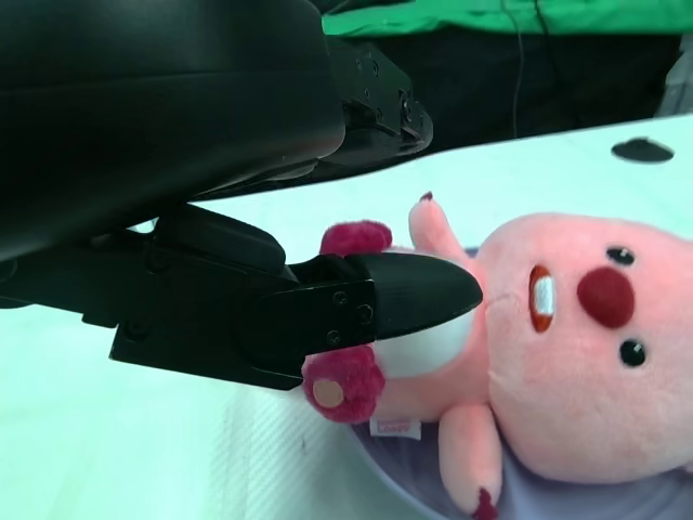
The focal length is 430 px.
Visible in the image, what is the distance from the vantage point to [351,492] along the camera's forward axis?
216mm

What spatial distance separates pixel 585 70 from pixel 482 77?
19.0 centimetres

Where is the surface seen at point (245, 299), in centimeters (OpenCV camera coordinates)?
(-2.3, 0.8, 9.2)

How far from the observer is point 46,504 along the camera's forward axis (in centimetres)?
22.5

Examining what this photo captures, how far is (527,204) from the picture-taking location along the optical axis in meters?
0.425

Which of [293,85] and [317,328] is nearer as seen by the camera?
[293,85]

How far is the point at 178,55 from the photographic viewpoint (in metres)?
0.060

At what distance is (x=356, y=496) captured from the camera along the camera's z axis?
214 millimetres

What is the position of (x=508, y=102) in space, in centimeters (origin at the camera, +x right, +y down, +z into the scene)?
(28.9, -29.3, 79.2)

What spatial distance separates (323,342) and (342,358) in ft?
0.073

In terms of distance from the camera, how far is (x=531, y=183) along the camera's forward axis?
1.500 ft

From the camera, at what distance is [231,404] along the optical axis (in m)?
0.265

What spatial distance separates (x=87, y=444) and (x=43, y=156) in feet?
0.864

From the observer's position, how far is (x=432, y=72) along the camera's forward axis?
75.0 cm

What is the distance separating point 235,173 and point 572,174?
475 mm

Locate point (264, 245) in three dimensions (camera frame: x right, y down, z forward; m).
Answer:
(-0.020, -0.003, 0.099)

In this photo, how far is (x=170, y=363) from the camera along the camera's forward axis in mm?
88

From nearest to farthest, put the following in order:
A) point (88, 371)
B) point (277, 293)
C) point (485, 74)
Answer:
point (277, 293)
point (88, 371)
point (485, 74)

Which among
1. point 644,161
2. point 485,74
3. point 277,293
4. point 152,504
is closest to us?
point 277,293

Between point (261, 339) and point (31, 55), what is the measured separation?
0.063 meters

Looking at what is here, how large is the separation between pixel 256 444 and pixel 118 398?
4.15 inches

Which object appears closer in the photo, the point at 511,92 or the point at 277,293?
the point at 277,293

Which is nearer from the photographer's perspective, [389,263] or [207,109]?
[207,109]
